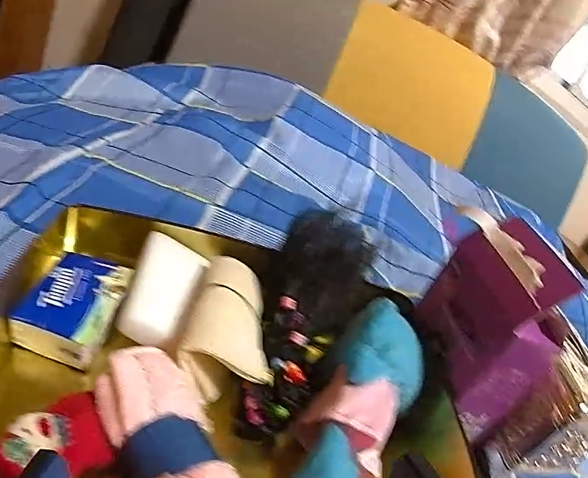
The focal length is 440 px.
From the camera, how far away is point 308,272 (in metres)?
0.291

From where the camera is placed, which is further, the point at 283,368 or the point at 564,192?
the point at 564,192

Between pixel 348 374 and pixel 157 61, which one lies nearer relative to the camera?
pixel 348 374

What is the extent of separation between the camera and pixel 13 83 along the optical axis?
1.987 ft

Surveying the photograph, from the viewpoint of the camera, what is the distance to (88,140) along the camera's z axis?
49.0 centimetres

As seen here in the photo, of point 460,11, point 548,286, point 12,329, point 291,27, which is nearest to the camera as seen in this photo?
point 12,329

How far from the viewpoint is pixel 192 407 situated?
20.0 centimetres

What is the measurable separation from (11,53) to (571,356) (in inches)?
54.00

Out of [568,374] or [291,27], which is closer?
[568,374]

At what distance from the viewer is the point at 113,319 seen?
264 millimetres

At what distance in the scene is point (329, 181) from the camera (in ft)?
2.194

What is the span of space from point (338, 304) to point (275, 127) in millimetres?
458

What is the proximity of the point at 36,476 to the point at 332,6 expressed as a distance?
3.628 ft

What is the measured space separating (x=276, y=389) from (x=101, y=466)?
0.335 ft

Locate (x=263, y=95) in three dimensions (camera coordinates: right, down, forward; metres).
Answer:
(-0.048, -0.264, 0.772)

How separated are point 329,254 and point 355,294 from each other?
0.034 m

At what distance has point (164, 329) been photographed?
23.3 centimetres

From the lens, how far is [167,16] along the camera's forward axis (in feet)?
3.336

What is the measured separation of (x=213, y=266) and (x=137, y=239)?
0.221 ft

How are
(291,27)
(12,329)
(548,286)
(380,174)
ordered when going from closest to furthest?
(12,329) → (548,286) → (380,174) → (291,27)

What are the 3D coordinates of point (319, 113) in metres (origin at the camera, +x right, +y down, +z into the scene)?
(0.049, -0.228, 0.773)

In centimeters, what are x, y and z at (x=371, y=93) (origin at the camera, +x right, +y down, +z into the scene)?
(19.1, -35.3, 100.3)

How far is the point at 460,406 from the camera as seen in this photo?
0.856 feet
